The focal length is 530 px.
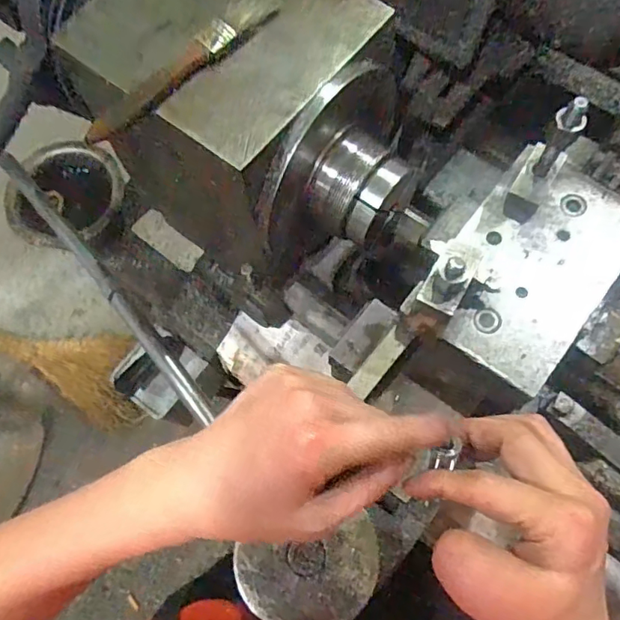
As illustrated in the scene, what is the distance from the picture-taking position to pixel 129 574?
3.902ft

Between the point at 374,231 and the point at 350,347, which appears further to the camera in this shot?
the point at 374,231

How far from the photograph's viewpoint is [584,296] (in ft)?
1.258

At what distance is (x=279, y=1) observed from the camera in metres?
0.371

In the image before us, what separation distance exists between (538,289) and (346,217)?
153 mm

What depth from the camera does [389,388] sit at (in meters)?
0.404

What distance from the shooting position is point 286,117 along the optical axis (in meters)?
0.336

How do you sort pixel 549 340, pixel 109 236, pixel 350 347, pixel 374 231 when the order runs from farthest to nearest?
pixel 109 236 → pixel 374 231 → pixel 350 347 → pixel 549 340

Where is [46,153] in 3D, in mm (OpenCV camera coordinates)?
(-319, -188, 660)

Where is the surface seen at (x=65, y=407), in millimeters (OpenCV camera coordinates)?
(-617, 248, 1313)

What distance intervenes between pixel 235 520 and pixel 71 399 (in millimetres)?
1237

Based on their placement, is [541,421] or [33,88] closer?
[541,421]

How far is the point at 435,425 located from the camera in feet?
0.797

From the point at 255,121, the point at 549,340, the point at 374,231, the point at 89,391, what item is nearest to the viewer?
the point at 255,121

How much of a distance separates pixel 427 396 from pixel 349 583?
5.86 inches

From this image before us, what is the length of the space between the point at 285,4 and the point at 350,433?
0.300 meters

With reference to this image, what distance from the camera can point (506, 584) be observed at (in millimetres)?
217

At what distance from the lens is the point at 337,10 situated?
37.1 centimetres

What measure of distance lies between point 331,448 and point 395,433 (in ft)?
0.105

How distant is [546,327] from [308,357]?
25.7 centimetres

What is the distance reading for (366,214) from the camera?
374 mm

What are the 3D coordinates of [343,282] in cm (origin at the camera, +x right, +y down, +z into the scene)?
(3.3, -2.6, 51.6)

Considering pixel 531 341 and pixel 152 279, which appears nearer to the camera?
pixel 531 341
